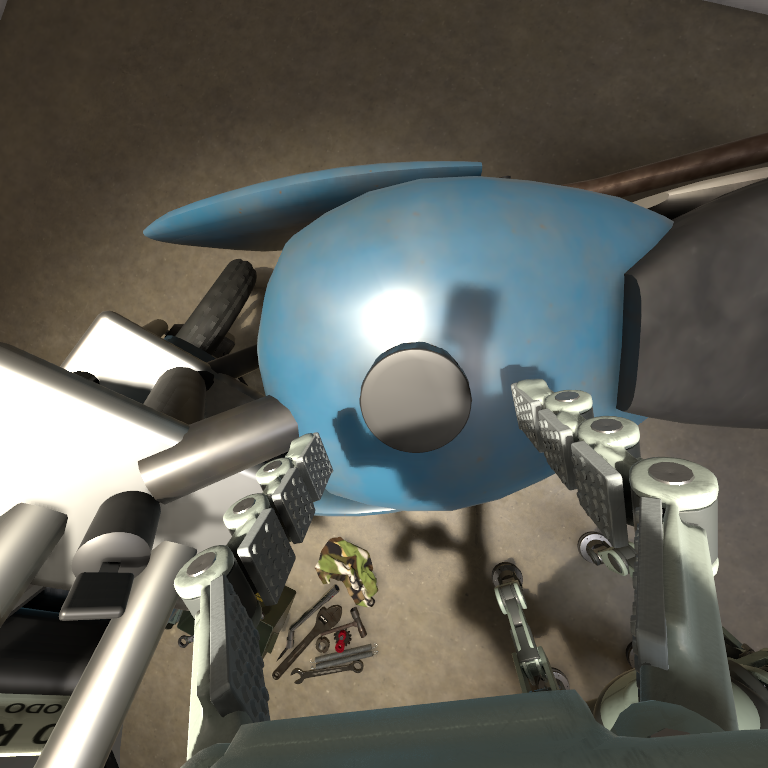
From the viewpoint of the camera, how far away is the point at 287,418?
0.782 ft

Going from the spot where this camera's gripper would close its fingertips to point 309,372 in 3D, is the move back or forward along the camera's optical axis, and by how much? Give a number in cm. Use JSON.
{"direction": "forward", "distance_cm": 7.4}

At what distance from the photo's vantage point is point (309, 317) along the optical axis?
0.211m

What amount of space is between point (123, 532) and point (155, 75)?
1.777 metres

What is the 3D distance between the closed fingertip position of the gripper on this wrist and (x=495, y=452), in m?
0.104

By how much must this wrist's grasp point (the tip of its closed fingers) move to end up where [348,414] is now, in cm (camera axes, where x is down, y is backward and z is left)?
(-0.5, -7.6, 3.8)

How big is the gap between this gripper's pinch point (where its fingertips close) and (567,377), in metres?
0.142

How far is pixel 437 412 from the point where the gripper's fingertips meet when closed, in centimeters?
4.4

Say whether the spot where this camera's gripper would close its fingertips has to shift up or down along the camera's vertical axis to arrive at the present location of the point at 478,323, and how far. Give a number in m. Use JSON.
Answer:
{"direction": "up", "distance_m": 0.061}

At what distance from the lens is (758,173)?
317 mm

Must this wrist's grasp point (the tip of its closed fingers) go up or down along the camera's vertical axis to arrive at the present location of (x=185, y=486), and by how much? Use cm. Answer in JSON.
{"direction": "down", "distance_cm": 4.2}

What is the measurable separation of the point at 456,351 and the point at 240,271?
2.582ft

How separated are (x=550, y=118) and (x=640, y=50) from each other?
1.065 ft

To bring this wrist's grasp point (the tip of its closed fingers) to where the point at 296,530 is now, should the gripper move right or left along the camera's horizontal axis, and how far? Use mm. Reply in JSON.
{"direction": "left", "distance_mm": 46}

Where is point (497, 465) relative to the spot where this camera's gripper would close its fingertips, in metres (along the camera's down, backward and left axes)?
(0.032, -0.087, -0.065)

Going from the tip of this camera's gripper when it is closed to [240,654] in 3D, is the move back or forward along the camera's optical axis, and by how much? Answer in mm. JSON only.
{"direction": "back", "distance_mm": 76}

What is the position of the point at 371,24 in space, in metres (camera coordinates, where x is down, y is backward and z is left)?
(-1.230, -1.150, 0.043)

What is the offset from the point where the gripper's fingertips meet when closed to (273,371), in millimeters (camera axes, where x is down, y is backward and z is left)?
(-34, -89, 92)

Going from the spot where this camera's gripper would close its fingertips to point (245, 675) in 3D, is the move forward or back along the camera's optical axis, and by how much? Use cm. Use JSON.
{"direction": "back", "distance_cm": 7.9}

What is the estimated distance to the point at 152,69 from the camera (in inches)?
49.33
